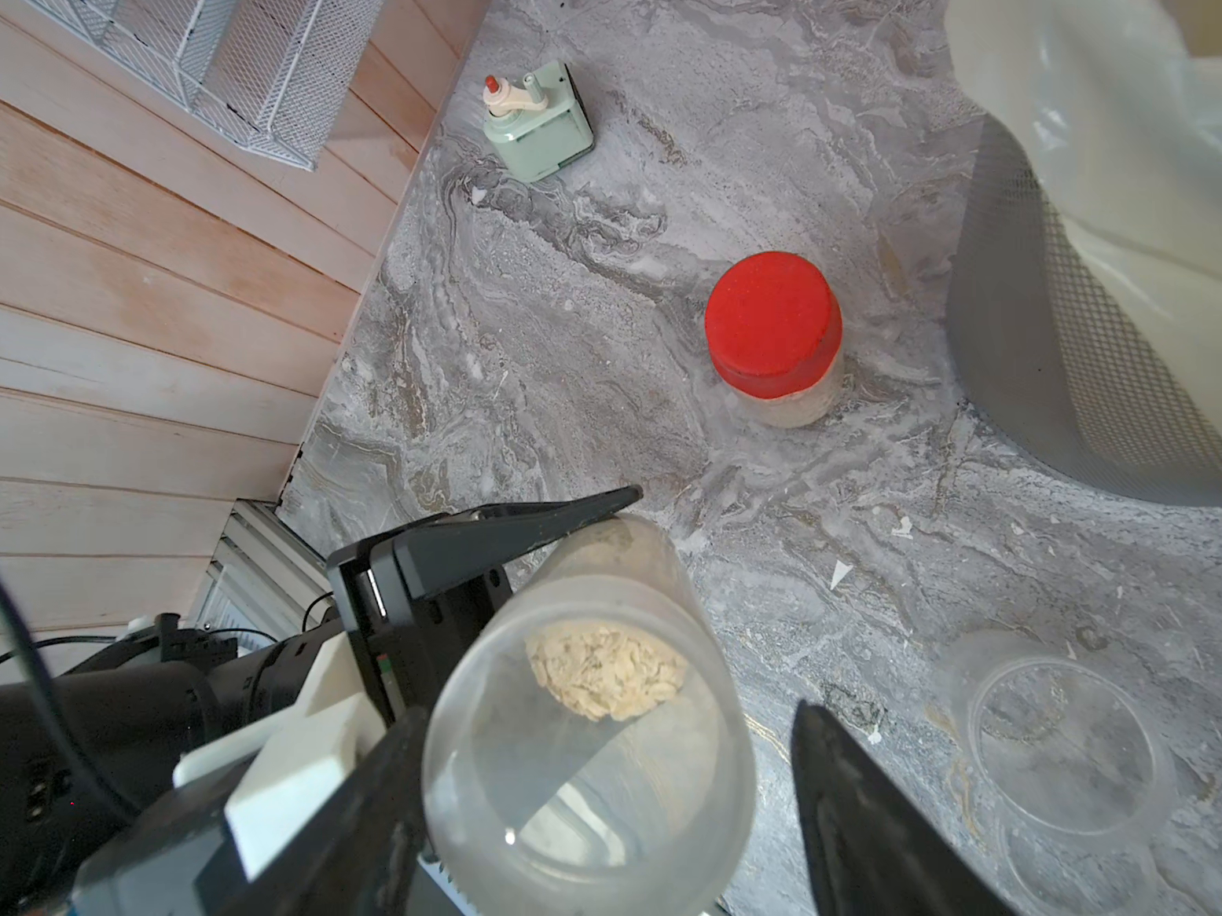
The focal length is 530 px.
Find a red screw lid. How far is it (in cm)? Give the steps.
Position in the image: (773, 324)
Edges: (708, 344), (838, 304)
Size in pixels = sqrt((838 - 708)^2 + (344 - 304)^2) = 136 px
True size: about 6.7 cm
Depth = focal length * true size / size in pixels = 530 * 6.7 / 136 = 26.1 cm
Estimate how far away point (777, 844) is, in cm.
34.5
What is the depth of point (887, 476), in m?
0.356
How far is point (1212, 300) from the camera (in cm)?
11.0
